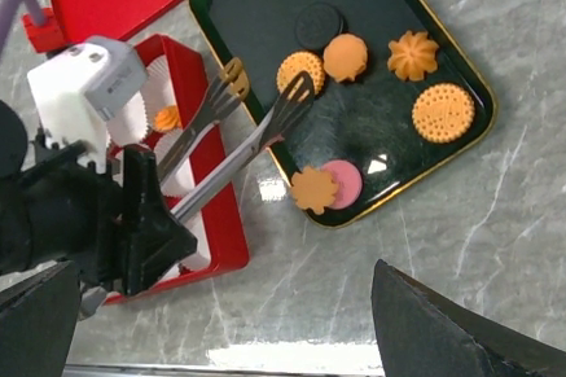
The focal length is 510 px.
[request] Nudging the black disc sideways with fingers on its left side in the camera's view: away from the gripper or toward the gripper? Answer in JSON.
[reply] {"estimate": "away from the gripper"}
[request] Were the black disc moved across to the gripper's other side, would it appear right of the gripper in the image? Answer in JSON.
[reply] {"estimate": "no"}
